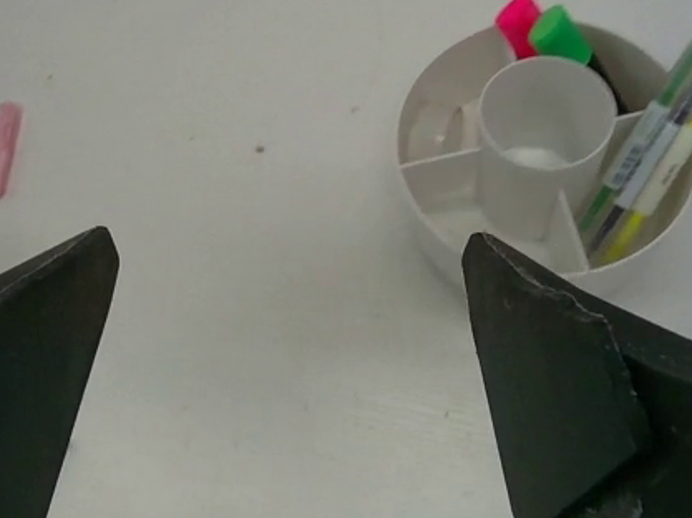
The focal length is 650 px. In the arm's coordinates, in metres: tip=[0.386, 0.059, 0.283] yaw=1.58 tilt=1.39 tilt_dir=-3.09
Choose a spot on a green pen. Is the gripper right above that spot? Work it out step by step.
Green pen: at (656, 112)
Where the gripper would land: (401, 417)
Error right in the image ≈ 0.141 m
Error up in the image ≈ 0.120 m
Image right, in the arm's axes = (cos(yaw), sin(yaw)) = (cos(1.58), sin(1.58)) = (-0.009, 1.000)
Image up, in the arm's axes = (-sin(yaw), cos(yaw)) = (-1.000, -0.009)
Move = error right * image right + error up * image up = 0.141 * (-0.009, 1.000) + 0.120 * (-1.000, -0.009) = (-0.121, 0.140) m
New position = tip + move = (0.386, 0.059) + (-0.121, 0.140) = (0.265, 0.199) m
Length of the move = sqrt((-0.121)^2 + 0.140^2) = 0.185 m
Lined up (within 0.02 m)? 0.185 >= 0.02, so no
